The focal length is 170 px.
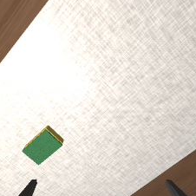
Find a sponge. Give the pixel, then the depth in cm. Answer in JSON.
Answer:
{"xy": [43, 145], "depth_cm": 40.4}

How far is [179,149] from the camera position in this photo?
46.3cm

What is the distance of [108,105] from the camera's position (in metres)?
0.420

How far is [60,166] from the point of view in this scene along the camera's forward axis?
18.03 inches

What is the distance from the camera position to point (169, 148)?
0.461 metres

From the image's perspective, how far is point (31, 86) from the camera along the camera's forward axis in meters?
0.398

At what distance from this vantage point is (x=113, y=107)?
422 millimetres

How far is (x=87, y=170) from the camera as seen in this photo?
46.6 centimetres

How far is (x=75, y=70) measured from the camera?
395 millimetres
